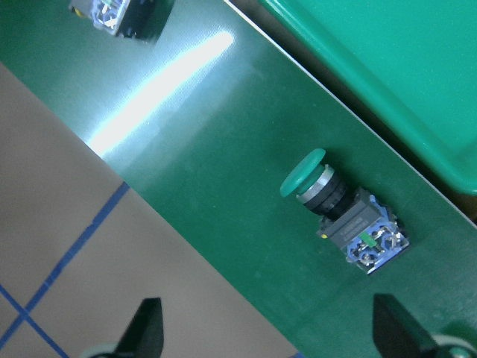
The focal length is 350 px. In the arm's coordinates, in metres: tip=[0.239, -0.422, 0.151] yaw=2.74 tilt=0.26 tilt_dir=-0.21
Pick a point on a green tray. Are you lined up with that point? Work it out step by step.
Green tray: at (405, 55)
Going straight down, the gripper lands at: (288, 241)
Error right in the image ≈ 0.080 m
Error up in the image ≈ 0.131 m
Image right, in the arm's axes = (cos(yaw), sin(yaw)) = (cos(2.74), sin(2.74)) = (-0.920, 0.391)
Image up, in the arm's axes = (-sin(yaw), cos(yaw)) = (-0.391, -0.920)
Move = error right × image right + error up × image up = 0.080 × (-0.920, 0.391) + 0.131 × (-0.391, -0.920) = (-0.125, -0.089) m
New position = tip + move = (0.239, -0.422) + (-0.125, -0.089) = (0.114, -0.511) m
Distance to move = √((-0.125)² + (-0.089)²) = 0.153 m
Lined up (within 0.02 m)? 0.153 ≥ 0.02, so no
